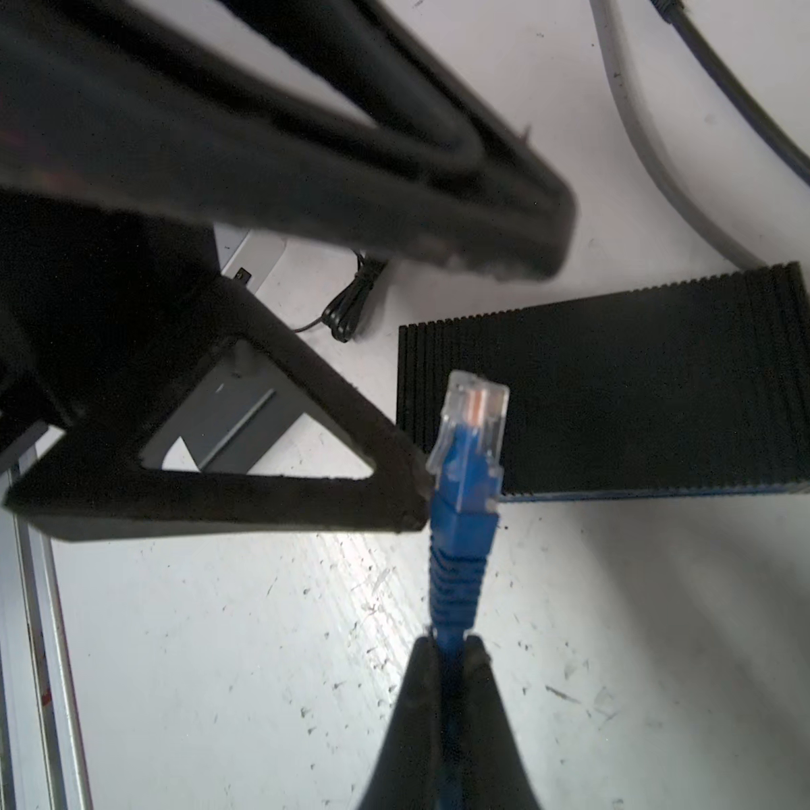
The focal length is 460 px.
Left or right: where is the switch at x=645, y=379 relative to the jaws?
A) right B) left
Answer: A
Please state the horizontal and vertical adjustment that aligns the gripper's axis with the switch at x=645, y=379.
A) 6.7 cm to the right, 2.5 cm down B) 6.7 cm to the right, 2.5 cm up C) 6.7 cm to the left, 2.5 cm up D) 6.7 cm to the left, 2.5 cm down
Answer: B
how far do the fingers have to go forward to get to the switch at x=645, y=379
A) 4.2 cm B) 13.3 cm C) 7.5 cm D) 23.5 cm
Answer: C
